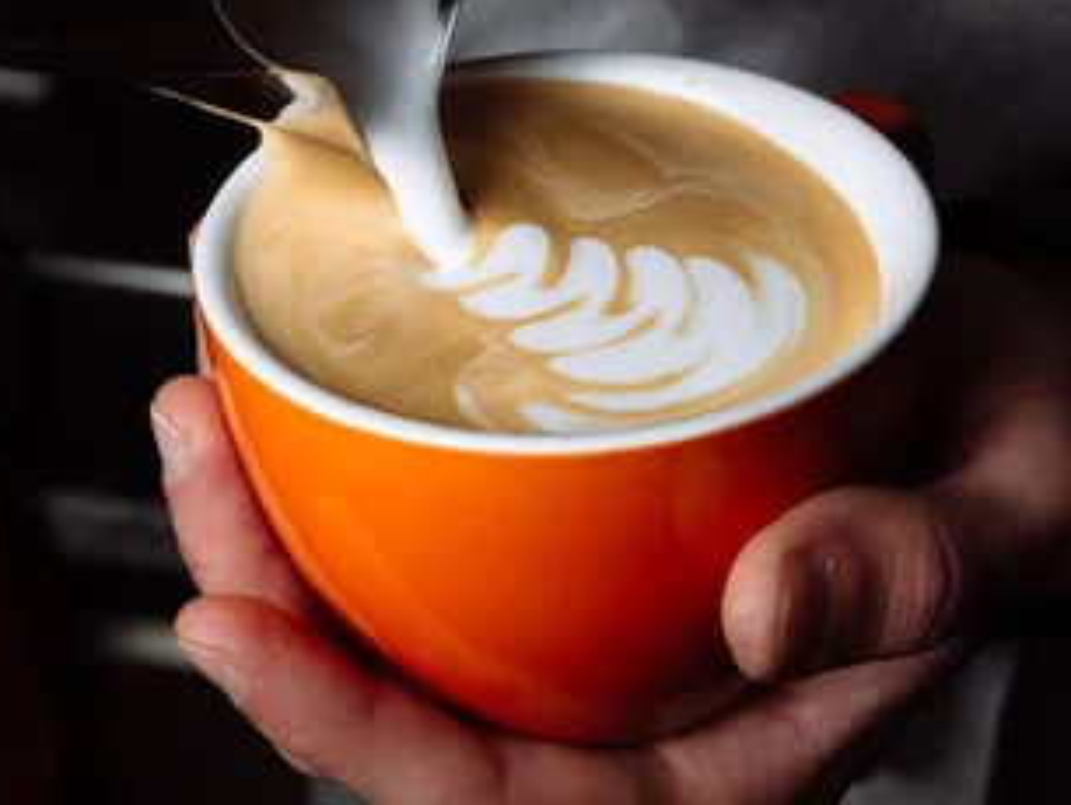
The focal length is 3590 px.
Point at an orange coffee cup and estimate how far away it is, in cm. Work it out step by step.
Position in the image: (572, 516)
Edges: (334, 607), (936, 250)
Apparent size = √((936 - 334)² + (607 - 250)²) = 700 px
Actual size ≈ 9.6 cm
Distance from the camera = focal length × actual size / apparent size = 3590 × 9.6 / 700 = 49.2 cm
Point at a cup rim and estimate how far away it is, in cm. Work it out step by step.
Position in the image: (659, 75)
Edges: (218, 334), (925, 187)
Apparent size = √((925 - 218)² + (334 - 187)²) = 722 px
Actual size ≈ 11.0 cm
Distance from the camera = focal length × actual size / apparent size = 3590 × 11.0 / 722 = 54.7 cm
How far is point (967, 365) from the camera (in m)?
0.559
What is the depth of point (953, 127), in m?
0.661
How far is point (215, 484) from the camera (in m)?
0.533
